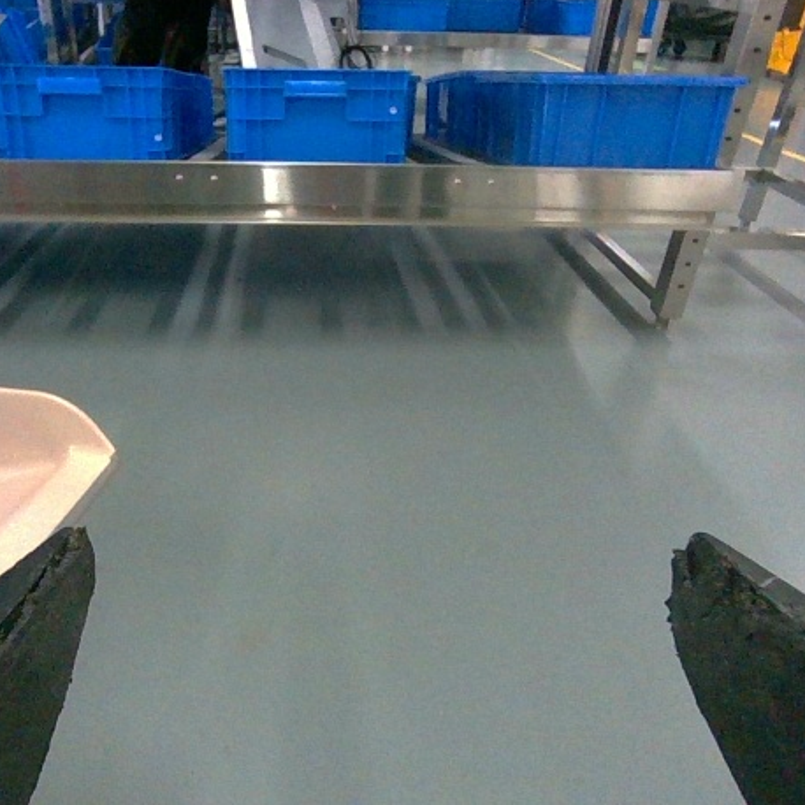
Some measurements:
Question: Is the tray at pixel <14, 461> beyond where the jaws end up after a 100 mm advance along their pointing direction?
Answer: Yes.

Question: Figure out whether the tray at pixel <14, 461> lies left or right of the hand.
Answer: Left.

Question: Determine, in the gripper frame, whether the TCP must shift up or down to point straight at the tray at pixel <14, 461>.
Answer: Down.

